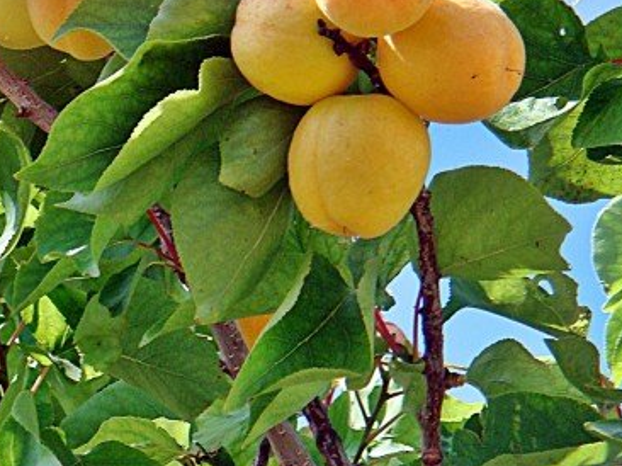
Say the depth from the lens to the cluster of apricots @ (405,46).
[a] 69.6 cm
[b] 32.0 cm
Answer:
[a] 69.6 cm
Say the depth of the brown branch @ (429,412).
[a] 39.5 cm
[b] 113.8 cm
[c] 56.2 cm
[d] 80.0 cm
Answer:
[d] 80.0 cm
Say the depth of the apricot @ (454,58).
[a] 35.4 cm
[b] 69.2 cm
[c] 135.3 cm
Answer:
[b] 69.2 cm
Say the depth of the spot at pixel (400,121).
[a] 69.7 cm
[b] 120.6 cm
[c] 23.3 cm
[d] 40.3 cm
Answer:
[a] 69.7 cm
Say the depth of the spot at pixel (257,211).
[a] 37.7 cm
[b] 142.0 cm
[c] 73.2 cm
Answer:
[c] 73.2 cm
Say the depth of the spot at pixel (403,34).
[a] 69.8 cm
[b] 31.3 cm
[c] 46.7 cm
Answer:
[a] 69.8 cm
